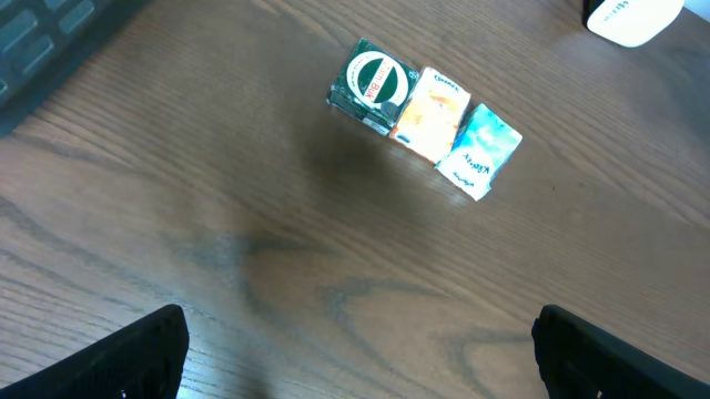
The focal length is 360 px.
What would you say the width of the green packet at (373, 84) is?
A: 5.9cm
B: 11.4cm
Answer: A
